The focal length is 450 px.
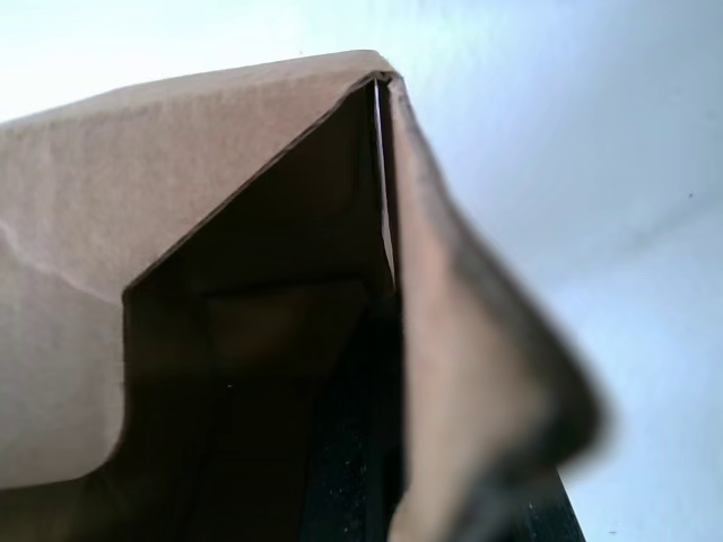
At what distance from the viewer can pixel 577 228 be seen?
0.18 m

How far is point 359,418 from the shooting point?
0.201ft

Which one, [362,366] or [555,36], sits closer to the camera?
[362,366]

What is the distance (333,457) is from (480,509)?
19 millimetres

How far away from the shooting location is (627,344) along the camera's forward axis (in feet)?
0.59

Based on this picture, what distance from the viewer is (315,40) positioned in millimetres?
161

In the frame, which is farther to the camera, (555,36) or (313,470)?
(555,36)

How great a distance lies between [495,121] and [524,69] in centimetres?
2.2

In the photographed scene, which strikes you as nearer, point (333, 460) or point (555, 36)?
point (333, 460)

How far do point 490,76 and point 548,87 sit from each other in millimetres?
24

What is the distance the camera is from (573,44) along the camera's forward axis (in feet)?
0.54

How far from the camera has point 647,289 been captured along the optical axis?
179 millimetres

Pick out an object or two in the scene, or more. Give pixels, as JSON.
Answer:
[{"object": "box", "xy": [171, 203]}]

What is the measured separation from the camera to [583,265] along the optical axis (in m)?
0.18

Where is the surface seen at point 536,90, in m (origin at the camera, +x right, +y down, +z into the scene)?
(0.066, -0.068, 0.167)

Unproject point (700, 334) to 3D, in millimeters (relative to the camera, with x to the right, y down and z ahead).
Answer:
(139, 27, 179)

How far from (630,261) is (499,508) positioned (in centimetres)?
15.9

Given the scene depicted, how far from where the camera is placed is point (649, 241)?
17.7 cm
